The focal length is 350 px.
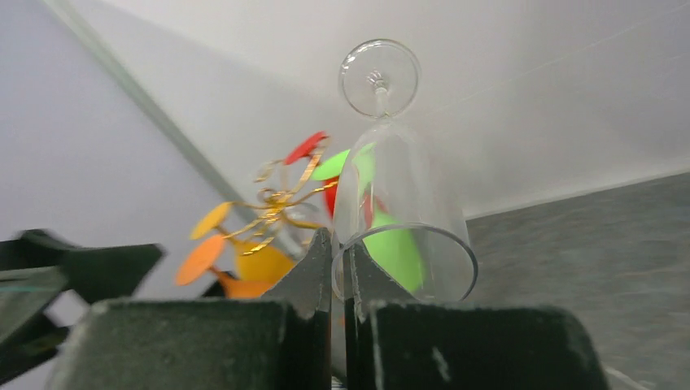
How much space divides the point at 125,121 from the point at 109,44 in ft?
0.62

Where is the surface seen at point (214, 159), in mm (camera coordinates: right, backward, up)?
(-350, -954, 99)

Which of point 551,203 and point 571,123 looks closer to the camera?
point 571,123

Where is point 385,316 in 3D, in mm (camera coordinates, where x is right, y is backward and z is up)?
(4, -35, -12)

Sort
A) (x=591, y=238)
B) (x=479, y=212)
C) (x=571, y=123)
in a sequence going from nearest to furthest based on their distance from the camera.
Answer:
(x=591, y=238)
(x=571, y=123)
(x=479, y=212)

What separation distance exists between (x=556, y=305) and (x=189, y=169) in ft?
2.83

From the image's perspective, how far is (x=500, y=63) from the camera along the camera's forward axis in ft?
1.81

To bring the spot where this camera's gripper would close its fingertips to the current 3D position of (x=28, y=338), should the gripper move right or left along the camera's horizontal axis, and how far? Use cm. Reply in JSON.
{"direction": "left", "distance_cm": 20.7}

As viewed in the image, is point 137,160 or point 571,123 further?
point 137,160

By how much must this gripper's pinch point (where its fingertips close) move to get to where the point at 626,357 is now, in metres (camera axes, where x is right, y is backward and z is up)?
(0.321, -0.243, -0.165)

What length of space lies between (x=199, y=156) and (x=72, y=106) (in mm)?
288

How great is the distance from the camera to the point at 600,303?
451 millimetres

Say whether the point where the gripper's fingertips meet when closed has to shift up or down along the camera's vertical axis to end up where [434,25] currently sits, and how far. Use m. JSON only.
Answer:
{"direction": "up", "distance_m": 0.288}

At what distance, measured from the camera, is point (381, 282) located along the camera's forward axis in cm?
8.9

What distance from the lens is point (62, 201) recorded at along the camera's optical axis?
2.317 ft

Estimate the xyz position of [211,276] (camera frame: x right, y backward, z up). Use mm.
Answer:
(-342, -913, -210)

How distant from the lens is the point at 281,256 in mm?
556

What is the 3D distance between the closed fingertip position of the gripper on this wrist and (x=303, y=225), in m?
0.35

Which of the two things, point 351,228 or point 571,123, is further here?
point 571,123

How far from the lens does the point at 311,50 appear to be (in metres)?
0.66

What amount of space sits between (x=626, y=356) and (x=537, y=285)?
0.460 feet

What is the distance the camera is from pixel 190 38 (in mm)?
739

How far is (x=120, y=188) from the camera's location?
2.608 ft

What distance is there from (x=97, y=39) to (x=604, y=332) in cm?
111.1

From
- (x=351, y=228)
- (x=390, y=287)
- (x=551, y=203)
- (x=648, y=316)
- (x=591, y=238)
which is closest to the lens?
(x=390, y=287)

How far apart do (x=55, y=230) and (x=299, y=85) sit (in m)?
0.56

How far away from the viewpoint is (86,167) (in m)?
0.75
